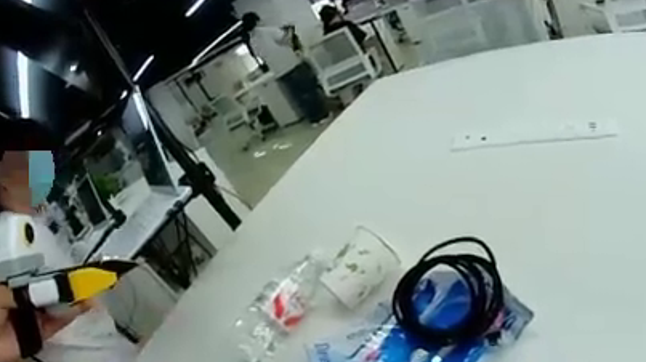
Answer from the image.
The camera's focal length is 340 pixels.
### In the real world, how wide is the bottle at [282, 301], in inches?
Roughly 2.3 inches.

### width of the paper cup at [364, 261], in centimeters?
Roughly 5.8 centimeters.

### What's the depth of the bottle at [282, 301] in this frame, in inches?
Roughly 15.8 inches.

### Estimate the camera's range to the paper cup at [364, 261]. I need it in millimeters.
Roughly 372 millimeters.

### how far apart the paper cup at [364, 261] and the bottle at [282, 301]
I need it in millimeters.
Roughly 114 millimeters.

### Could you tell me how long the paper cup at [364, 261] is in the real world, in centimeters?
Roughly 8.2 centimeters.

